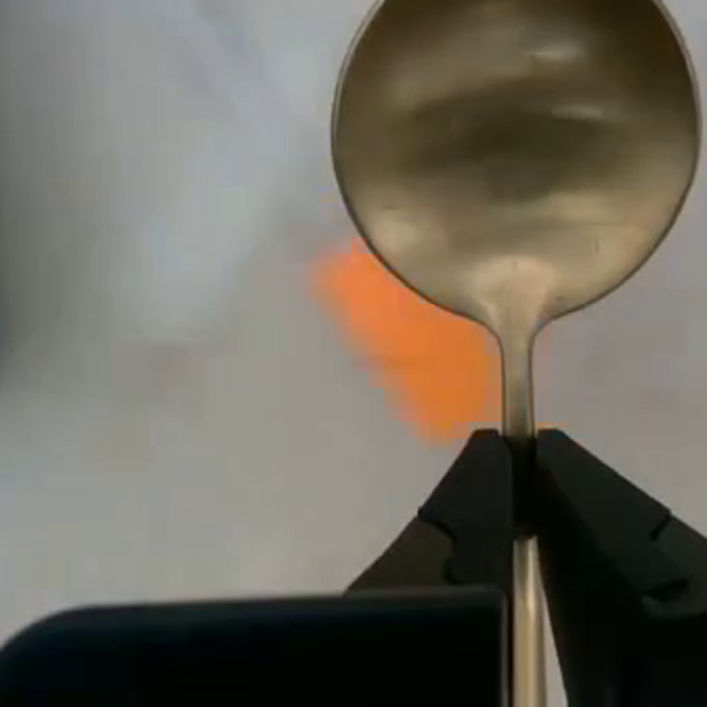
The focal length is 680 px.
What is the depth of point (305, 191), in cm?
19.2
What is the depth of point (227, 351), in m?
0.198
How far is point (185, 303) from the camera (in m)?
0.197
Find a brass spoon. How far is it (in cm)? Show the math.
Pixel: (519, 97)
Endpoints: (343, 76), (647, 258)
Size in pixels = √((647 - 343)² + (258 - 76)²) = 354 px
Real size ≈ 5.4 cm
Distance = focal length × real size / size in pixels = 680 × 5.4 / 354 = 10.4 cm
